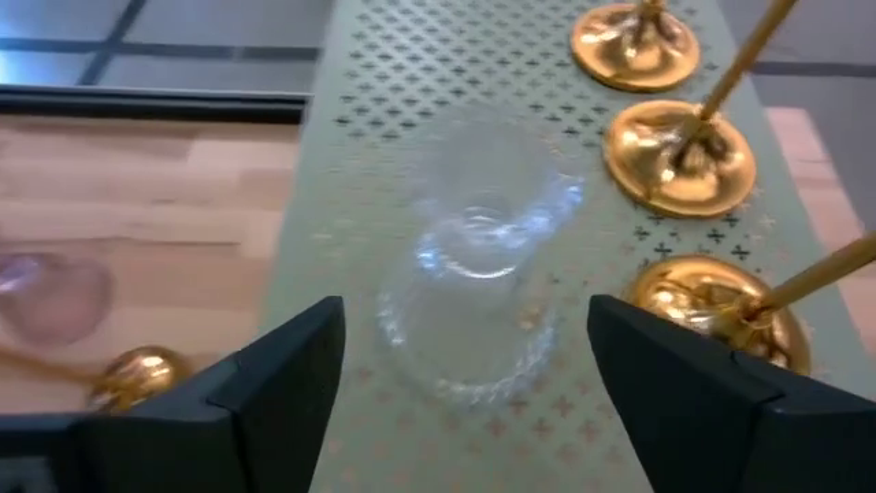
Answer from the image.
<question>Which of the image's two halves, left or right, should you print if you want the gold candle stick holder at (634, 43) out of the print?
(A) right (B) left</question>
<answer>(B) left</answer>
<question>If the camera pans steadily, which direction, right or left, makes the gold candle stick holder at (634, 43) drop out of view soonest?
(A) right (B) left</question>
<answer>(B) left</answer>
